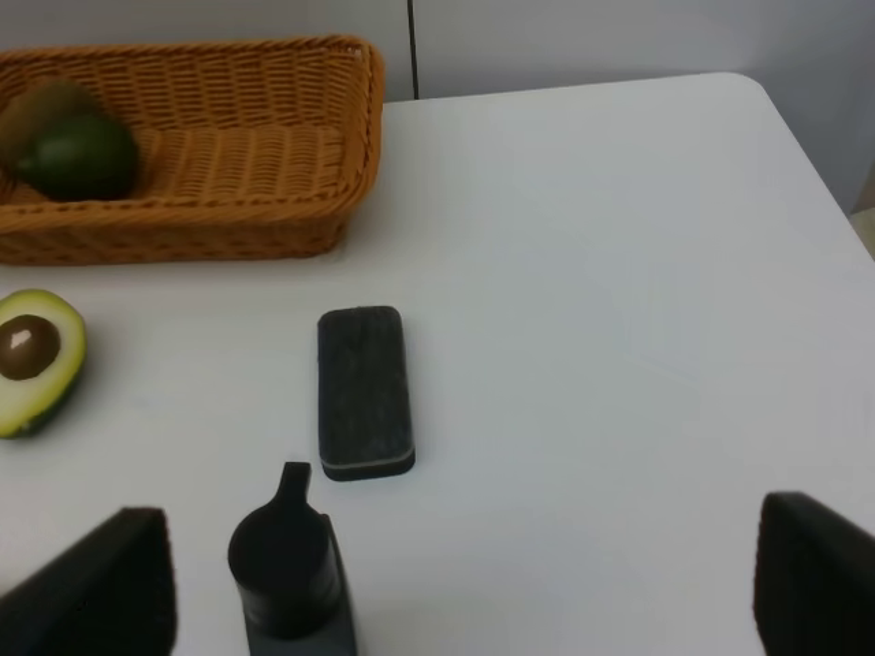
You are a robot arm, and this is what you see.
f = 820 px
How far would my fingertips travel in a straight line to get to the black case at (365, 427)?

Approx. 31.5 cm

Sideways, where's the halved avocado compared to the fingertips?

21.4 cm left

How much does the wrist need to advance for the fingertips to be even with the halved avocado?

Approx. 31.5 cm

